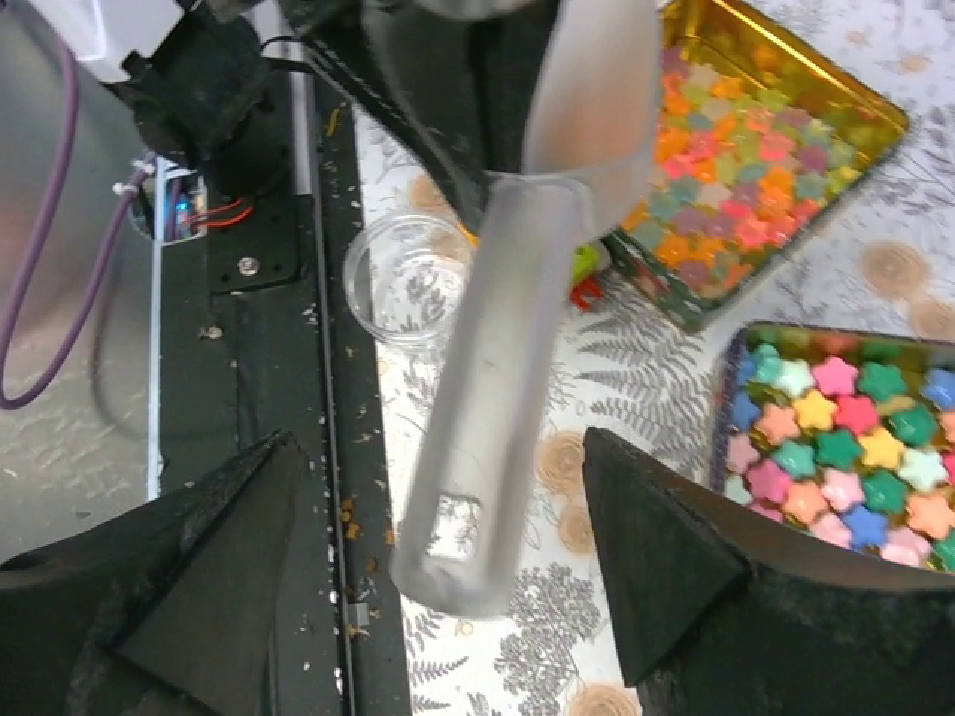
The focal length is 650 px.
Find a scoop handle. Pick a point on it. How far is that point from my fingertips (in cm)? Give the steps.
Where the fingertips would meet: at (439, 445), depth: about 14.9 cm
Scoop handle: at (475, 470), depth: about 13.7 cm
Forward = object depth - fingertip depth = 13.7 - 14.9 = -1.2 cm
Right of the fingertips: about 0.8 cm
Down from the fingertips: about 0.4 cm
Total distance = sqrt(forward^2 + right^2 + down^2) = sqrt((-1.2)^2 + 0.8^2 + 0.4^2) = 1.5 cm
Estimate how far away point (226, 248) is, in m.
0.48
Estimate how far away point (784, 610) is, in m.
0.06
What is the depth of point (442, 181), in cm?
19.1
